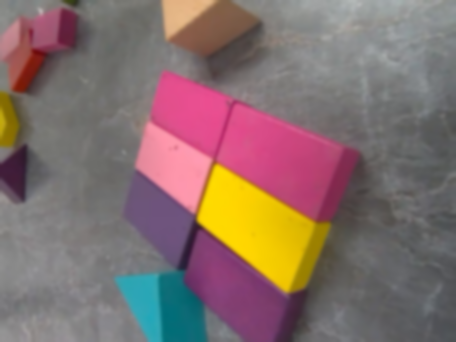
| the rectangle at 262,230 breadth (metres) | 0.030 |
